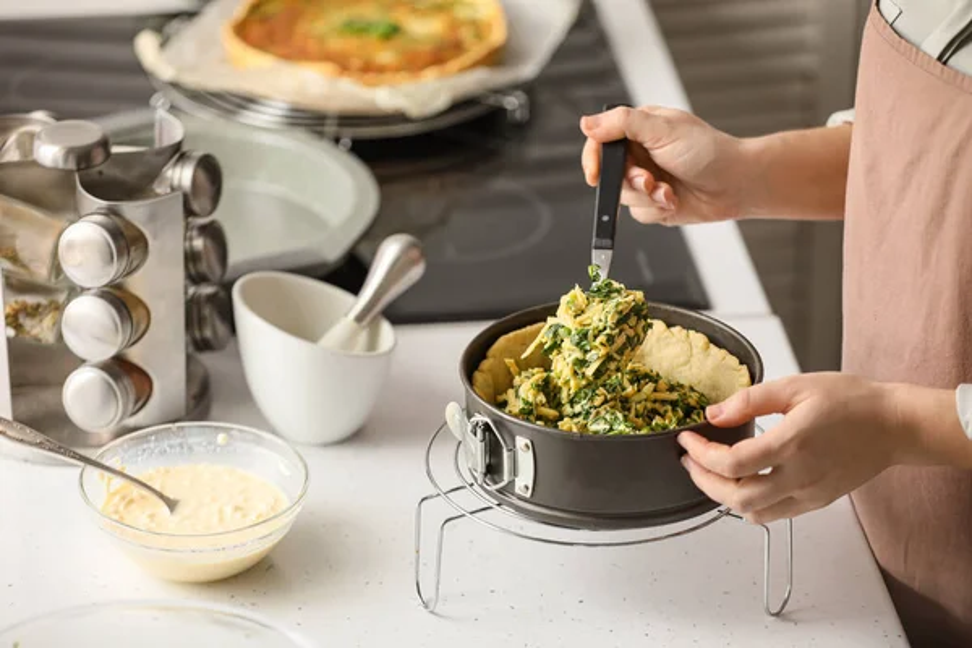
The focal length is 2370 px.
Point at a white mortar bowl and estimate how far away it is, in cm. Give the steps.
Position in the image: (302, 363)
Opposite edges: (253, 272), (353, 433)
Span in the image = sqrt((353 - 253)**2 + (433 - 272)**2) = 190 px
Real span ~ 12.6 cm
Depth = focal length * real span / span in the image = 2370 * 12.6 / 190 = 157.2 cm
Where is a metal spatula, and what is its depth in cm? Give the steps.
Position in the image: (608, 201)
Opposite edges: (601, 276), (619, 104)
Span in the image = sqrt((619 - 601)**2 + (276 - 104)**2) = 173 px
Real span ~ 11.0 cm
Depth = focal length * real span / span in the image = 2370 * 11.0 / 173 = 150.7 cm
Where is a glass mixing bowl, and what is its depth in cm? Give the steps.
Position in the image: (200, 451)
Opposite edges: (88, 504), (306, 490)
Span in the image = sqrt((306 - 88)**2 + (504 - 490)**2) = 218 px
Real span ~ 14.1 cm
Depth = focal length * real span / span in the image = 2370 * 14.1 / 218 = 153.3 cm
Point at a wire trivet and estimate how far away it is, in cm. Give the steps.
Position in the image: (558, 532)
Opposite edges: (415, 512), (791, 558)
Span in the image = sqrt((791 - 415)**2 + (558 - 512)**2) = 379 px
Real span ~ 24.0 cm
Depth = focal length * real span / span in the image = 2370 * 24.0 / 379 = 150.1 cm
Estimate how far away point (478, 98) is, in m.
2.108
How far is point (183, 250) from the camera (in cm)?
158.0
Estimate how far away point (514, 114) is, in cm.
211.8
